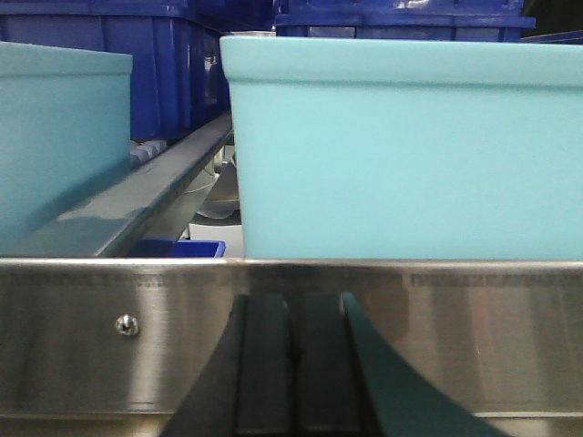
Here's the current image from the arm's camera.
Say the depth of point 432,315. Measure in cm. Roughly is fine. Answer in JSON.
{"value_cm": 21}
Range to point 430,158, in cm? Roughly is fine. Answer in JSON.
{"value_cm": 21}
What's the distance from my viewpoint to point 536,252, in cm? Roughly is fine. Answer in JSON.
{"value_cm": 22}
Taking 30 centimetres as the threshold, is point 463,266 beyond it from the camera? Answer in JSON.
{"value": false}
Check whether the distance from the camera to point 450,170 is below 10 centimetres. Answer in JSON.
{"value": false}
